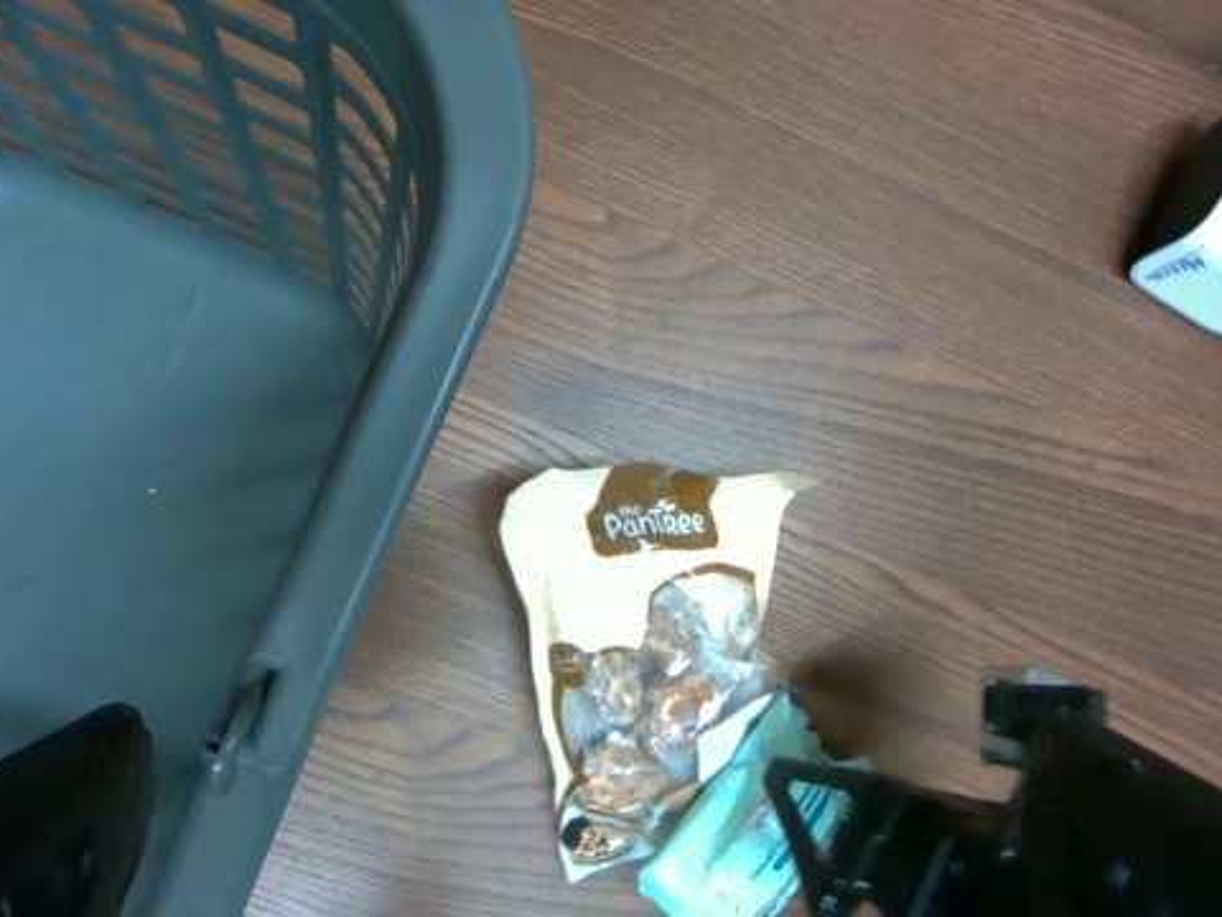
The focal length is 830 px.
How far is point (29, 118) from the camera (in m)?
0.33
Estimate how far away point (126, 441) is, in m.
0.39
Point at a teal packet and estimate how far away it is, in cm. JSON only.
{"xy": [721, 874], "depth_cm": 41.1}
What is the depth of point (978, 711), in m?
0.47
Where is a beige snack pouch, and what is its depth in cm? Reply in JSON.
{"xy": [637, 538], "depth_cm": 40.1}
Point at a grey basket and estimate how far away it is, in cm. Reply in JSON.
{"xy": [141, 215], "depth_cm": 38.7}
